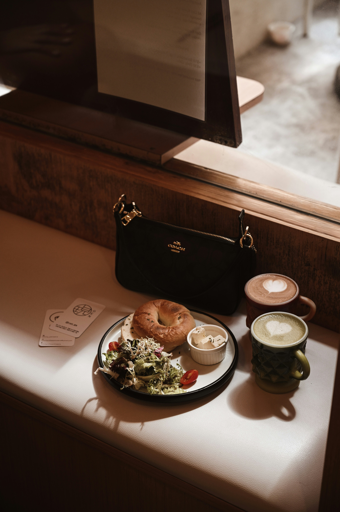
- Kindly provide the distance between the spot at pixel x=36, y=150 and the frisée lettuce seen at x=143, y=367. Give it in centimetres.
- Around 57.5 cm
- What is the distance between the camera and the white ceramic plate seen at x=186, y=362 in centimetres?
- Around 115.0 cm
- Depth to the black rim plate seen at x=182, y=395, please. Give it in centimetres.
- Around 107.3 cm
